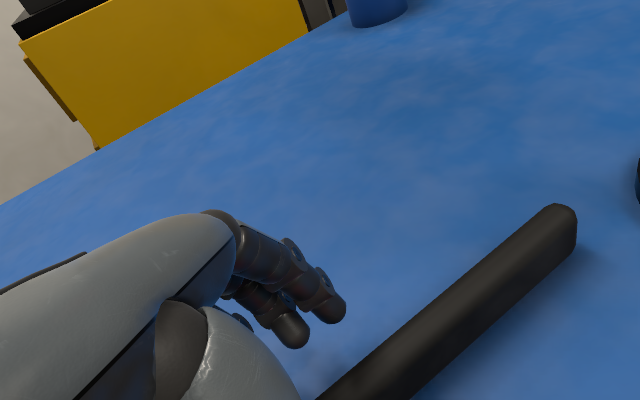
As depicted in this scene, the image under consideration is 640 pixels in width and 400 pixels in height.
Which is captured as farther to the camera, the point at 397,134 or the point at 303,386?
the point at 397,134

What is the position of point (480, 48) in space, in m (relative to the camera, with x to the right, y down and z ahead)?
(0.176, -0.166, 0.456)

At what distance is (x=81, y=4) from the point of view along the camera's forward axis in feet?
2.690

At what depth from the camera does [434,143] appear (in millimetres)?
354

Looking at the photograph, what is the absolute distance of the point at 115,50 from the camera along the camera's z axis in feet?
2.861

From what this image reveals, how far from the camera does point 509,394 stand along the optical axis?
7.50 inches

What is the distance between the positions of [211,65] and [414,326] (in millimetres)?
926

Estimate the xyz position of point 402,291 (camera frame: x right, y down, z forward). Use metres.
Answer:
(0.050, 0.056, 0.252)

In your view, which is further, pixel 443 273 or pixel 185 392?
pixel 443 273

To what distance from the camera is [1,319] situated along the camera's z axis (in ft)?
0.204

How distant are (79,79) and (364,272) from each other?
844mm

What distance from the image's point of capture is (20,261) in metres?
0.440

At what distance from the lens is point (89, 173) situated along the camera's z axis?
1.837ft

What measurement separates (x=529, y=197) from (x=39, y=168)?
313.1cm

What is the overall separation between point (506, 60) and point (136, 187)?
1.391 ft

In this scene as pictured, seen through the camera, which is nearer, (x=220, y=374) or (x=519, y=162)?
(x=220, y=374)

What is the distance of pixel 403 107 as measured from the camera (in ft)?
1.364

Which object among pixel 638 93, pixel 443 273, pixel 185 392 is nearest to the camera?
pixel 185 392

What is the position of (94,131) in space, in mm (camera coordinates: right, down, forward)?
(-496, -151, 914)

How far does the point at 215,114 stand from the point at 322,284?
43.7cm

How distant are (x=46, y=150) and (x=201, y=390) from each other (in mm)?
3156

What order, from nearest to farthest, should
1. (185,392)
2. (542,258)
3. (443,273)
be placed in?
(185,392) < (542,258) < (443,273)

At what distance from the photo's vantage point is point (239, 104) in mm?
567
